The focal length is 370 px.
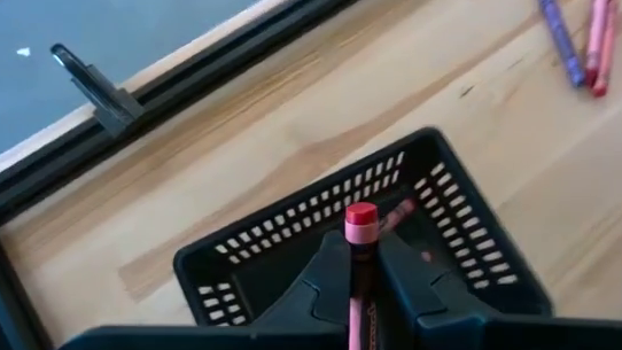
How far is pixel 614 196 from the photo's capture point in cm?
24.1

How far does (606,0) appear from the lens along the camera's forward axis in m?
0.278

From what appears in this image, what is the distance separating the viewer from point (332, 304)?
2.52 inches

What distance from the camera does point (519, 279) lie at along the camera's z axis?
0.180 m

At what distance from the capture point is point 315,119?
26.1 centimetres

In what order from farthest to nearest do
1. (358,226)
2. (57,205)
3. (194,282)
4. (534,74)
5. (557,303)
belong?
(534,74)
(57,205)
(557,303)
(194,282)
(358,226)

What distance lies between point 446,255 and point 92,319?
220 millimetres

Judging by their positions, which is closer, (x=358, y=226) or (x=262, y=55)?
(x=358, y=226)

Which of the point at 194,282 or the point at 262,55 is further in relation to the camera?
the point at 262,55

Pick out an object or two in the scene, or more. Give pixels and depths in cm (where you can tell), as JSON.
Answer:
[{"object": "red crayon", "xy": [357, 287]}, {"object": "black basket", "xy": [458, 224], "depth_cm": 20.7}]

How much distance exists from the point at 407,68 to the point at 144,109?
0.603 ft

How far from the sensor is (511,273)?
0.184 meters

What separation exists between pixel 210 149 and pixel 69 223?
0.332 ft

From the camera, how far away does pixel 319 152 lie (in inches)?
10.00

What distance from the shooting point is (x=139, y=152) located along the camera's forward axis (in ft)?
0.840

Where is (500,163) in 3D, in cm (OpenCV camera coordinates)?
(12.9, -0.8, 24.9)

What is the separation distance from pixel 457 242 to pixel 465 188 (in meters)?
0.048

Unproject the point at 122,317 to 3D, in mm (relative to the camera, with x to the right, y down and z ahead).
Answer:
(-114, 86, 225)
